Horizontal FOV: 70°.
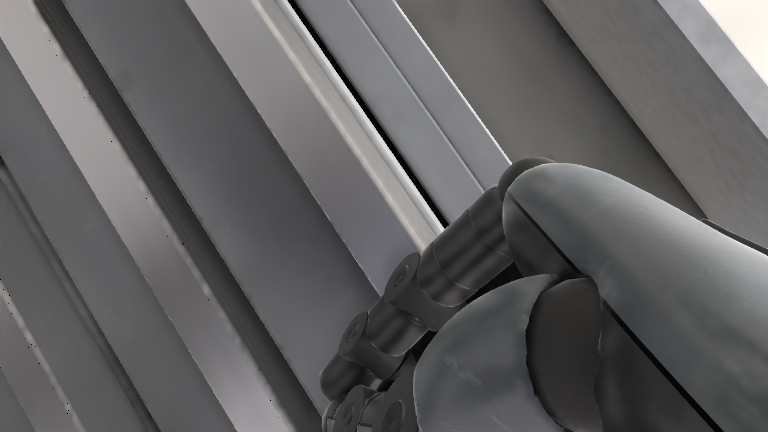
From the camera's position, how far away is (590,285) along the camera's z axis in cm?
8.6

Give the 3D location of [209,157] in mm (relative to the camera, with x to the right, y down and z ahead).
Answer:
(-79, -27, 250)

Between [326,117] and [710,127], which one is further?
[710,127]

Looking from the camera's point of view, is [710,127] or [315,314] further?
[710,127]

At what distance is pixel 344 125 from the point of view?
0.203 meters

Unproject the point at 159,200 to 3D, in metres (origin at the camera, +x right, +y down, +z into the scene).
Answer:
(-0.101, -0.007, 0.248)

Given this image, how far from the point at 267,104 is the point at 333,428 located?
11.7 centimetres

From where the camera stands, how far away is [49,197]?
0.299 m

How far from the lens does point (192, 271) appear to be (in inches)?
9.44

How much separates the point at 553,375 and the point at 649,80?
20.38 inches

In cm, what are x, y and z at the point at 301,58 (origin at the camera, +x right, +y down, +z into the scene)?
(-3.2, -6.0, 21.1)

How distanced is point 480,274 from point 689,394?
0.085 m

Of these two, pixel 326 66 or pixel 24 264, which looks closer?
pixel 326 66

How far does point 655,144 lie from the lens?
64.0cm

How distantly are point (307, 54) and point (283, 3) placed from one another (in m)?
0.032

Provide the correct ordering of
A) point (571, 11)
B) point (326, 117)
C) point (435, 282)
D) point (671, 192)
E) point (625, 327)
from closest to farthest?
point (625, 327), point (435, 282), point (326, 117), point (571, 11), point (671, 192)

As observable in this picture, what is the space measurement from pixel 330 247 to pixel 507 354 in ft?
0.516

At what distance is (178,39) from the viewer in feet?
0.830

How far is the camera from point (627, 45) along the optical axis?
1.687 feet

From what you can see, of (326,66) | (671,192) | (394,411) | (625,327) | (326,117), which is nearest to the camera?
(625,327)

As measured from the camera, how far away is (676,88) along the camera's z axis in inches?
18.67

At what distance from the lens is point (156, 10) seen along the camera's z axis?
255mm

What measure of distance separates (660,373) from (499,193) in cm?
7.8
